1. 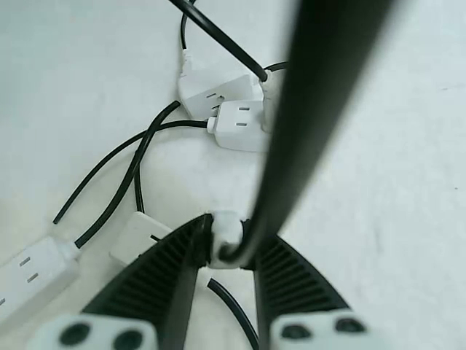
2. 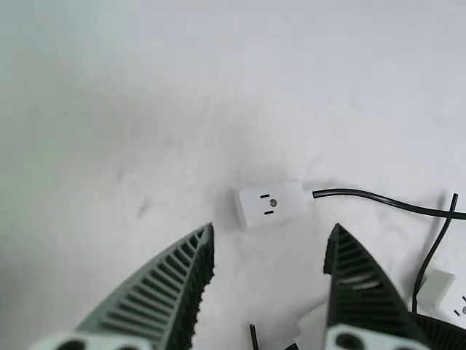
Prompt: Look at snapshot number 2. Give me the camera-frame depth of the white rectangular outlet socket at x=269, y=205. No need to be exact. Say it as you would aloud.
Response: twenty-five centimetres

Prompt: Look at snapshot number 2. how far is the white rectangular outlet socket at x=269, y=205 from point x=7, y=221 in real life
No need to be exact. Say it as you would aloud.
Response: nineteen centimetres

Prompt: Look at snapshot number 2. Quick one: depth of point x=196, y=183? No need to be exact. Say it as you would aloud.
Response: twenty-six centimetres

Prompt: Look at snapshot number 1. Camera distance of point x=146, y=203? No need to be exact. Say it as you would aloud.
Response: twenty-one centimetres

